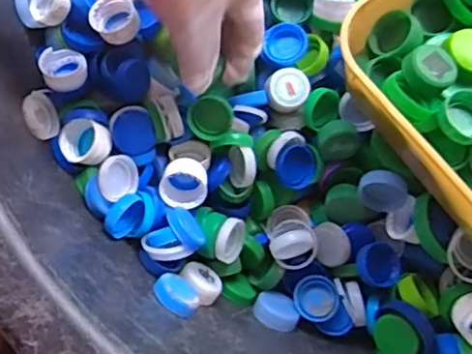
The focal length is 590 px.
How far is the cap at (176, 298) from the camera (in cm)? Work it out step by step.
Edge pixels: (156, 279), (195, 311)
Physical span ≈ 3.3 cm
Span in pixels = √((195 - 156)² + (311 - 279)²) = 50 px
Depth = focal length · physical span / span in pixels = 590 · 3.3 / 50 = 38.9 cm
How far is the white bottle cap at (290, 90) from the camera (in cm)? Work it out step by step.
Edge pixels: (288, 67), (288, 113)
Physical span ≈ 3.3 cm
Span in pixels = 113 - 67 = 46 px
Depth = focal length · physical span / span in pixels = 590 · 3.3 / 46 = 42.3 cm
